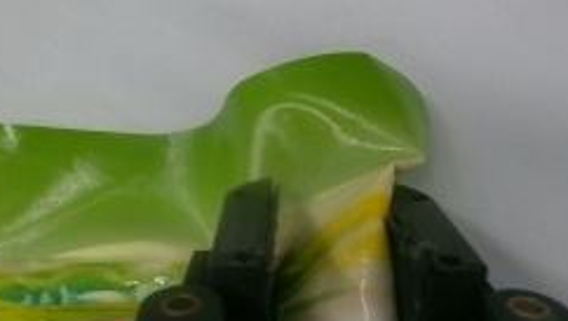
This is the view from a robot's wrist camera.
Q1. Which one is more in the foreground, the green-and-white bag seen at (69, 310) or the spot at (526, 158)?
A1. The green-and-white bag seen at (69, 310)

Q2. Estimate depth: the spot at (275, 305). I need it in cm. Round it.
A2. Approximately 8cm

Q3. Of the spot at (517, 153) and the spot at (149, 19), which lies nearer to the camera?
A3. The spot at (517, 153)

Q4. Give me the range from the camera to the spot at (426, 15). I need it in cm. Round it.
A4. Approximately 14cm

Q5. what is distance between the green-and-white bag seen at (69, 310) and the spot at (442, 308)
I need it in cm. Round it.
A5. Approximately 7cm

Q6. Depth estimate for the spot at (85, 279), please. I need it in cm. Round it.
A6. Approximately 9cm

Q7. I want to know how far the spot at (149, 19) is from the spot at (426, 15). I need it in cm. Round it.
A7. Approximately 8cm

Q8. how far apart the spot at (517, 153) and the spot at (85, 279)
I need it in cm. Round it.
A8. Approximately 10cm

